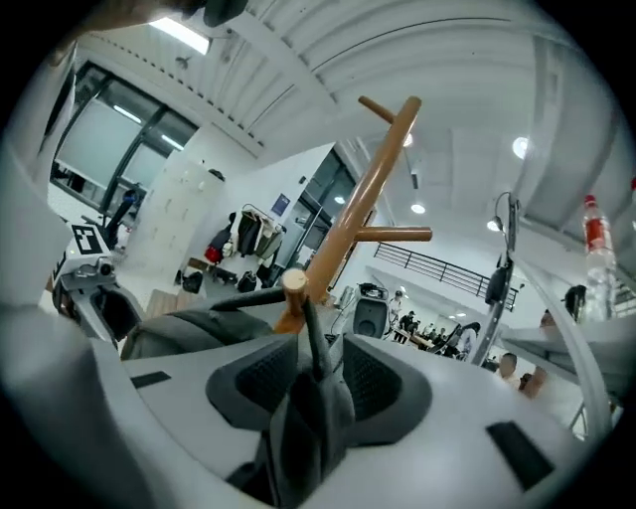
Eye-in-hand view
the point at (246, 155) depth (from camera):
2.1 metres.
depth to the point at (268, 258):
2.9 metres.
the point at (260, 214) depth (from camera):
2.6 metres.
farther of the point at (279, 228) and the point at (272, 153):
The point at (279, 228).
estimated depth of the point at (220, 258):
2.4 metres.
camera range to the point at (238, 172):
2.2 metres.
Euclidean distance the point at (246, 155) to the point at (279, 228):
1.5 metres.
